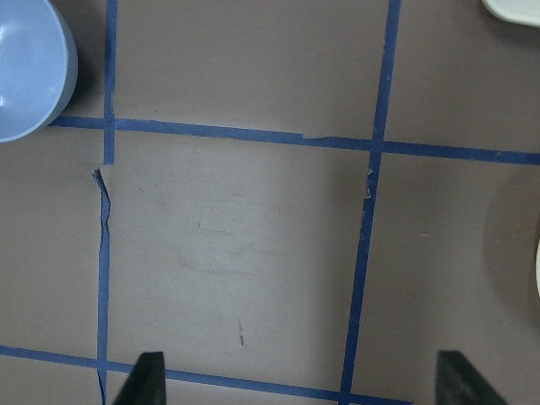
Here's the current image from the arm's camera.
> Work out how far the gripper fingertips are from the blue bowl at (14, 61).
approx. 38.2 centimeters
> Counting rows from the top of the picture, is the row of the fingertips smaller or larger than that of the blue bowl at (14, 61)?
larger
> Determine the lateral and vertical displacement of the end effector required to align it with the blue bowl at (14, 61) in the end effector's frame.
left 23.6 centimeters, up 15.7 centimeters
